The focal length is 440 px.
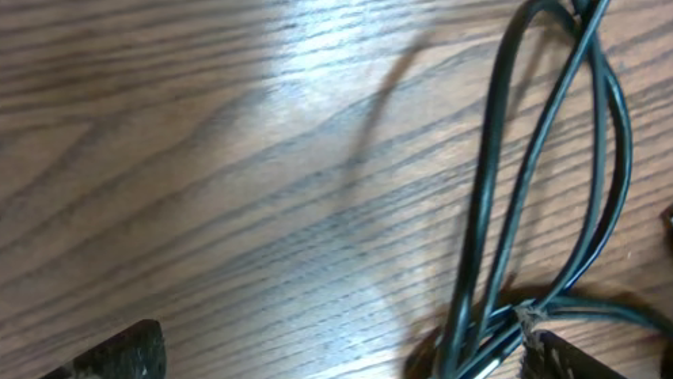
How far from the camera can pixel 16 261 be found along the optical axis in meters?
0.15

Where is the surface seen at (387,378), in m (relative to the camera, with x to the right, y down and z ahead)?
(0.023, 0.083, 0.193)

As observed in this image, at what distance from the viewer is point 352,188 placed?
6.44 inches

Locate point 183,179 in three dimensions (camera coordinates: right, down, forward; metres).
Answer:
(-0.052, -0.003, 0.152)

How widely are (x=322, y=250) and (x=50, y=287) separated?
9.5 centimetres

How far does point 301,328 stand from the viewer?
0.18 m

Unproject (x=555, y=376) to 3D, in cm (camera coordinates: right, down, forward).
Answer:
(4.1, 3.5, 8.0)

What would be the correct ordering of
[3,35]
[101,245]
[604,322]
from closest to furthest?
[3,35]
[101,245]
[604,322]

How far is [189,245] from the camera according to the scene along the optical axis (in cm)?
15.9

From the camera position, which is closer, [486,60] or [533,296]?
[486,60]

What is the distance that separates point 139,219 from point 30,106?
0.154 feet

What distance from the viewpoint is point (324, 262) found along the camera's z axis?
6.71 inches

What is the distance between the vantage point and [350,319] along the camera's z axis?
18.0 centimetres

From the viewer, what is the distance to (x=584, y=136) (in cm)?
17.5

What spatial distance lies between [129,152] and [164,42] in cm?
3.7

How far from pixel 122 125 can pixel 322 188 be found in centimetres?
6.9

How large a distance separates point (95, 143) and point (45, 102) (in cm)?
1.8

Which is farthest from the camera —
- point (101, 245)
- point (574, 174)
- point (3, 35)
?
point (574, 174)

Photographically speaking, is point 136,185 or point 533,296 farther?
point 533,296

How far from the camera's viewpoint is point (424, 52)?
0.502ft

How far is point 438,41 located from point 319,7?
1.69 inches

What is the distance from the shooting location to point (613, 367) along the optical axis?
0.718 ft
